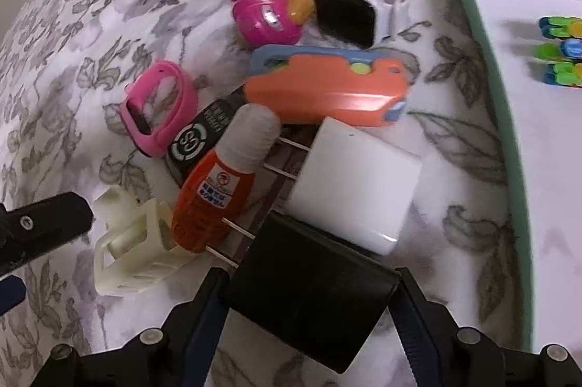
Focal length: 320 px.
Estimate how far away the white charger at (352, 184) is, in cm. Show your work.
Physical size ≈ 4.1 cm
Edge pixels: (304, 163), (408, 209)
Size in pixels = √((408 − 304)² + (209 − 163)²) = 114 px
Distance from the camera = focal length × physical size / size in pixels = 320 × 4.1 / 114 = 11.5 cm
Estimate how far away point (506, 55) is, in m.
0.137
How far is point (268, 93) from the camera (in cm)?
12.3
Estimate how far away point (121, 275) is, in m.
0.132
